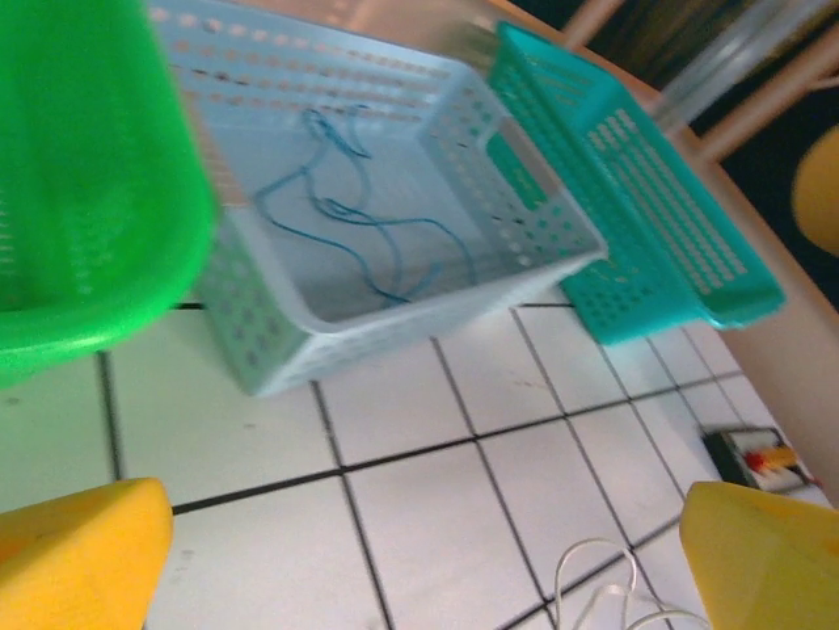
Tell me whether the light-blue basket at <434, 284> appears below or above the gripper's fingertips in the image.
Above

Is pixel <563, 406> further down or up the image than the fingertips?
Up

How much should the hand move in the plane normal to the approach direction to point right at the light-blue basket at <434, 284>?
1.0 centimeters to the right and 7.7 centimeters down

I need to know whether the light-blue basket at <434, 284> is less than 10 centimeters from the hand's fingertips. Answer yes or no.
No

